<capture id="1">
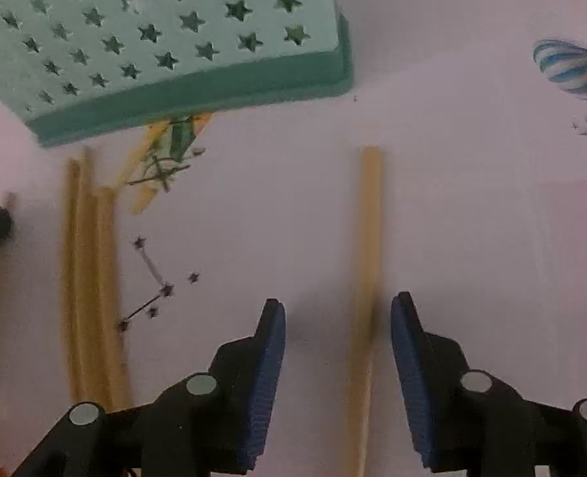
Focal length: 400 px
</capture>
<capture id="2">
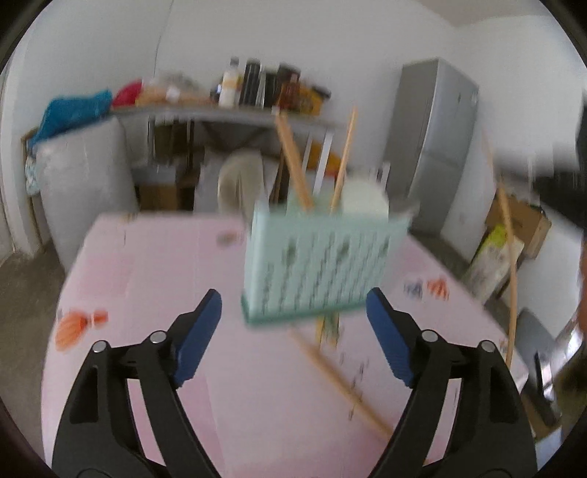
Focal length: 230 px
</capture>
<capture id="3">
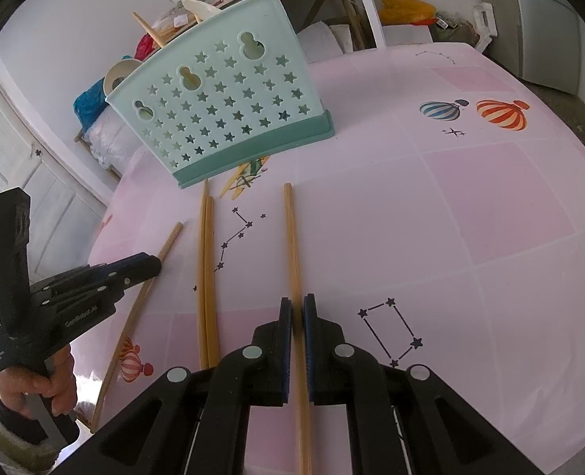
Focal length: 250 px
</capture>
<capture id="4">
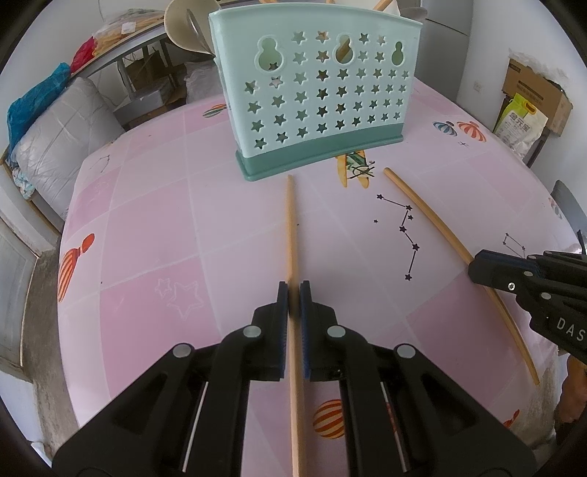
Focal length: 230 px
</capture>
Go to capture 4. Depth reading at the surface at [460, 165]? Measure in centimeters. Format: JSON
{"value_cm": 20.1}
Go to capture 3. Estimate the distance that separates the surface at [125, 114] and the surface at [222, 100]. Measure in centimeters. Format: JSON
{"value_cm": 10.0}
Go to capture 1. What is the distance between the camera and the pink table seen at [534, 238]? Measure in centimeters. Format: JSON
{"value_cm": 11.5}
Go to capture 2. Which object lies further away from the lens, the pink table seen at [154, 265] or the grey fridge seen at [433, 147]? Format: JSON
{"value": "grey fridge"}
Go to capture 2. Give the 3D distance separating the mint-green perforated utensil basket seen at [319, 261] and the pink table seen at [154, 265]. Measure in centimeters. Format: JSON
{"value_cm": 23.8}
